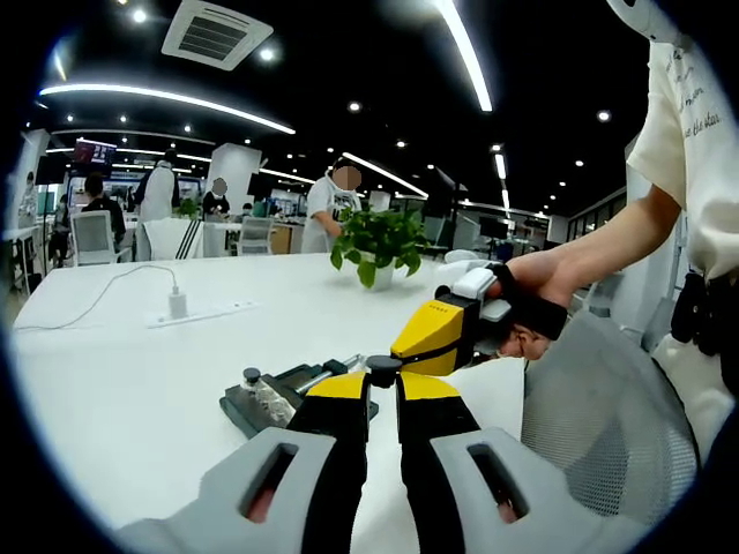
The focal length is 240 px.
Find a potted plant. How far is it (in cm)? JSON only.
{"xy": [381, 241], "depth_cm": 78.8}
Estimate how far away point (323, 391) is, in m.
0.089
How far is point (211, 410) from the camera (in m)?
0.197
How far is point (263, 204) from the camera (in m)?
3.529
